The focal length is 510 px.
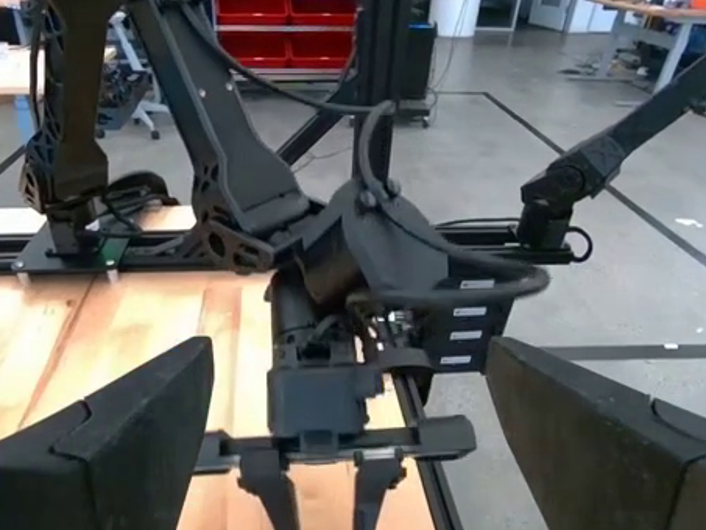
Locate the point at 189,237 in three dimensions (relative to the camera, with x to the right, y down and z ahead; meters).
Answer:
(-0.200, -0.033, 0.598)

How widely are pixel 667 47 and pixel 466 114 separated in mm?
2031

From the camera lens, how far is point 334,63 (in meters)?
4.073

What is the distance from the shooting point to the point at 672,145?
385.7cm

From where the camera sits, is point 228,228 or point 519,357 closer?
point 519,357

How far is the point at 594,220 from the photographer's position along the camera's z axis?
2.749 m

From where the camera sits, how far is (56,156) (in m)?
0.502

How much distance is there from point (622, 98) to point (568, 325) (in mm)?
3819

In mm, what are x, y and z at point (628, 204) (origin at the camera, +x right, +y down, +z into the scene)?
(1522, -332, 2939)

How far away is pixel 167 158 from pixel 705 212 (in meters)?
3.074

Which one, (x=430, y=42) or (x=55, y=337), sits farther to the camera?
(x=430, y=42)

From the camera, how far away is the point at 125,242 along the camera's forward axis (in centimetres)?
62.0

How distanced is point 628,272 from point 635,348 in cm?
56.9

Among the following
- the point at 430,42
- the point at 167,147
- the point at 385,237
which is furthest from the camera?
the point at 430,42

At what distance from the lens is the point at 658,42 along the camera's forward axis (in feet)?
15.754

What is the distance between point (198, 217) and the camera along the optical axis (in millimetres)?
349

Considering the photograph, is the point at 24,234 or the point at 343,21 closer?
the point at 24,234

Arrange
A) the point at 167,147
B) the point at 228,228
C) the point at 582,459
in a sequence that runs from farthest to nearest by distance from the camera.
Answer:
the point at 167,147
the point at 228,228
the point at 582,459

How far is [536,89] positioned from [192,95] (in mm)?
5319

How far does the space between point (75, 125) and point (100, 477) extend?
52.7 cm

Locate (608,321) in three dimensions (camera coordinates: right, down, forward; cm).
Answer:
(97.1, 21.9, 200.9)

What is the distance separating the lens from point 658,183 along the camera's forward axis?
3.231m

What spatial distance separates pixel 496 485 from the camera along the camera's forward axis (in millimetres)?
1376
